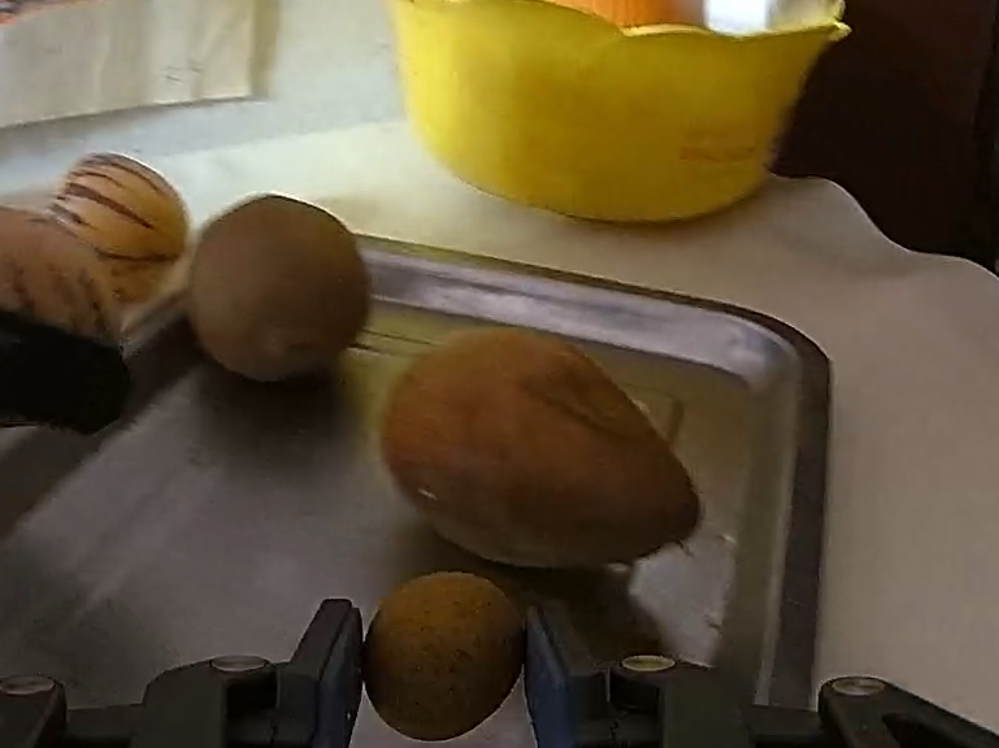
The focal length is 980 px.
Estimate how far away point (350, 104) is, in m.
0.487
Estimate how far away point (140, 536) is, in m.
0.225
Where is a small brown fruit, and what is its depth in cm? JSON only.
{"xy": [442, 656], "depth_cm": 13.3}
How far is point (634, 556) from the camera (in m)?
0.202
